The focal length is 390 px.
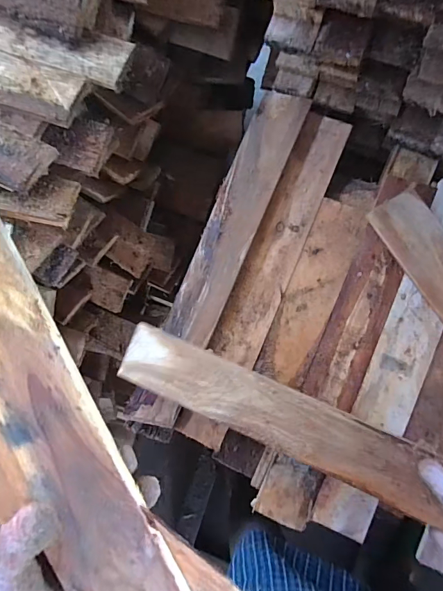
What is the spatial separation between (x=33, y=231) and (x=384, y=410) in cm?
53.0

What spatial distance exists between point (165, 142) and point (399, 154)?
41.2cm

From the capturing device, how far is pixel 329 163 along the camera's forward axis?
56.8 centimetres

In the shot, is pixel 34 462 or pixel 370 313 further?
pixel 370 313

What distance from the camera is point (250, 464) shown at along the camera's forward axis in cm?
58.2

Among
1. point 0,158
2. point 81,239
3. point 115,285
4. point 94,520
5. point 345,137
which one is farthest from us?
point 115,285

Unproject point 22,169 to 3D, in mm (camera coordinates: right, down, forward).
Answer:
(-249, -159, 501)

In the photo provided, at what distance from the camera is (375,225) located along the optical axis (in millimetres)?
538

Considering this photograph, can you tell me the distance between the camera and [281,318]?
54.6 centimetres

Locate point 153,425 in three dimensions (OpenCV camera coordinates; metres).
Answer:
(-0.095, 0.182, 0.547)

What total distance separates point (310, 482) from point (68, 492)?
35.1cm

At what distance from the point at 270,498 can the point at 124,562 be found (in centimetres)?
30.0

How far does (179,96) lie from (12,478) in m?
0.685

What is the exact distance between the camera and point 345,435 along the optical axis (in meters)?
0.445

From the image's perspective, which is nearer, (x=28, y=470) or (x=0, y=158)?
(x=28, y=470)

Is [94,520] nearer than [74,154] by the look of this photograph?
Yes

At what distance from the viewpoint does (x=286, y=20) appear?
48.8cm

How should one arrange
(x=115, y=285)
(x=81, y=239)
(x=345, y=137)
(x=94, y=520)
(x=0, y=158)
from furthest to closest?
(x=115, y=285), (x=81, y=239), (x=345, y=137), (x=0, y=158), (x=94, y=520)

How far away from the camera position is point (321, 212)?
0.560 m

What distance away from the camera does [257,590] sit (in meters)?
0.572

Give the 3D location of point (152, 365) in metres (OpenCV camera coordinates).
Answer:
(-0.087, 0.088, 0.497)

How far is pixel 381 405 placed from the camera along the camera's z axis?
0.516m

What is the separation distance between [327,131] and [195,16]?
0.874ft
